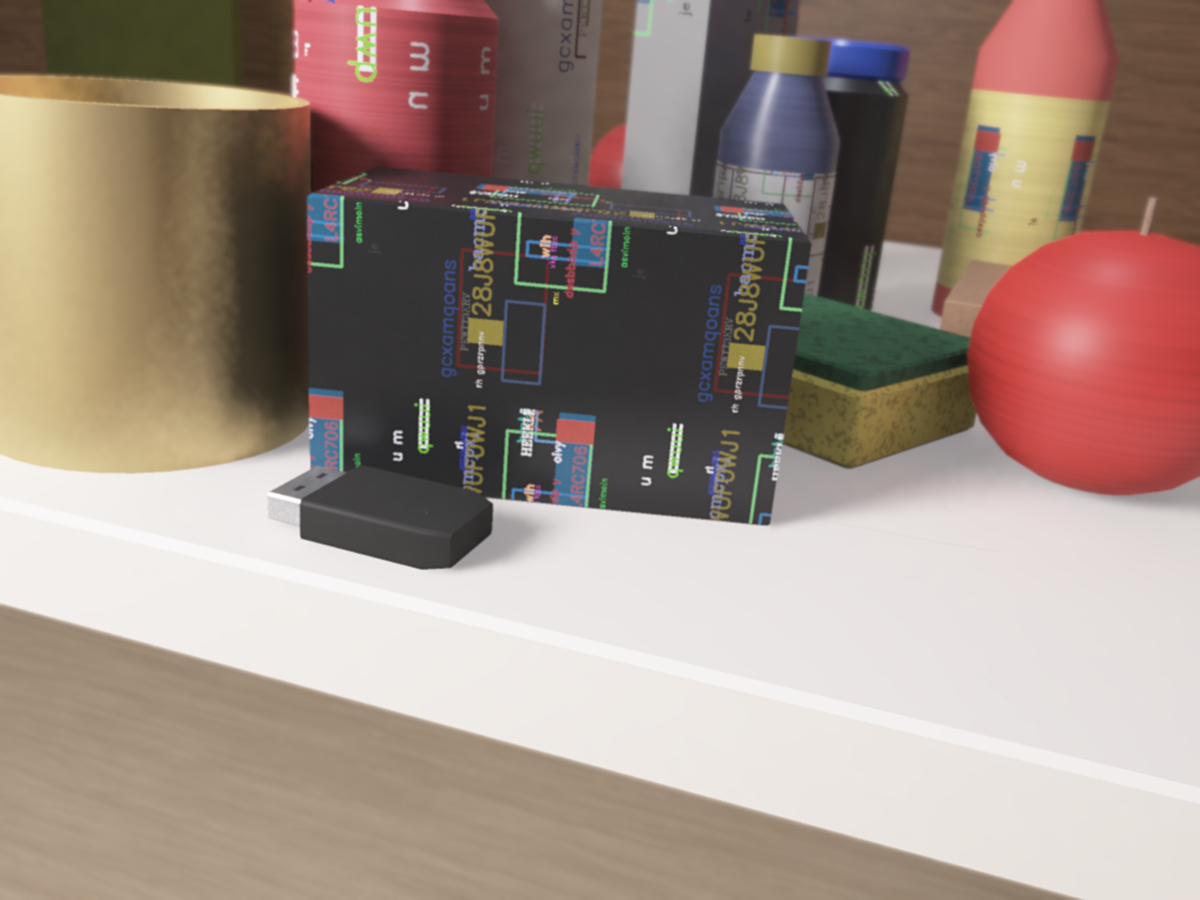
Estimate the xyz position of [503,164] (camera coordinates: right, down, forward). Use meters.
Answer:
(-0.033, -0.098, 0.380)

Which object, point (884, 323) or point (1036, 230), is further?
point (1036, 230)

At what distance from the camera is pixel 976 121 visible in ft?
1.689

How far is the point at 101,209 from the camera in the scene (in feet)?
0.861

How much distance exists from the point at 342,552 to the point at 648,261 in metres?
0.099

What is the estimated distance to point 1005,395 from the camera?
314 millimetres

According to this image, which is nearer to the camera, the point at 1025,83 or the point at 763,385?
the point at 763,385

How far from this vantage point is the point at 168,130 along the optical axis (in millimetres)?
262

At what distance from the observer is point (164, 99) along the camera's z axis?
0.337 meters

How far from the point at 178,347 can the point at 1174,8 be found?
11.492 feet

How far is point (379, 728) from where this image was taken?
1.716 m

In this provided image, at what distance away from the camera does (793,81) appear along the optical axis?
0.426 meters

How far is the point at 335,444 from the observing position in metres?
0.287

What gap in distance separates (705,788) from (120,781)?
1545 mm

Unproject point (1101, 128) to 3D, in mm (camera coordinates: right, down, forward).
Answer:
(227, -146, 504)

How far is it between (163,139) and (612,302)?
112 mm

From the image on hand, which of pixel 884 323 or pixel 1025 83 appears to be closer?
pixel 884 323
